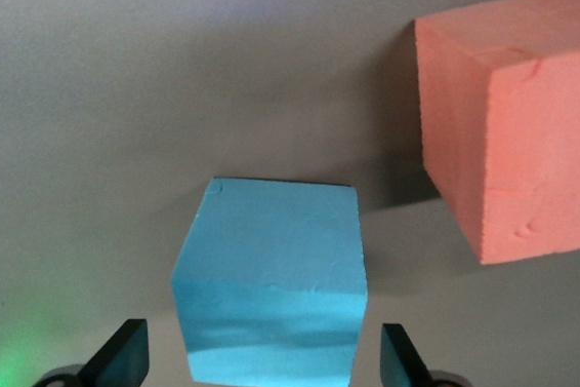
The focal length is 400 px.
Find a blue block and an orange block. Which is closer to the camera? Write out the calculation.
Blue block: at (270, 279), depth ≈ 12.1 cm
Orange block: at (518, 69), depth ≈ 8.3 cm
Compare the depths: 8.3 < 12.1
Closer to the camera: orange block
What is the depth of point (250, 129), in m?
0.154
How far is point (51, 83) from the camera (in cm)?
14.3
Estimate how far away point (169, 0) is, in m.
0.127
